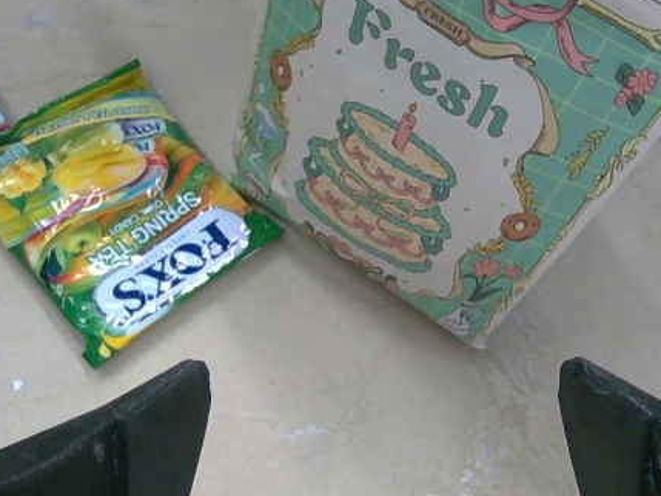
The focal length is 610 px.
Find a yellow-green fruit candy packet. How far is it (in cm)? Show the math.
Position in the image: (97, 191)
Opposite edges: (38, 111), (186, 298)
Size in pixels = √((186 - 38)² + (298 - 111)²) = 238 px
Physical size ≈ 14.9 cm
Distance from the camera = focal length × physical size / size in pixels = 610 × 14.9 / 238 = 38.2 cm
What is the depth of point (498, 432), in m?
0.402
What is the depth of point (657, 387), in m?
0.450
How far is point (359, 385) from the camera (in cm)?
38.7
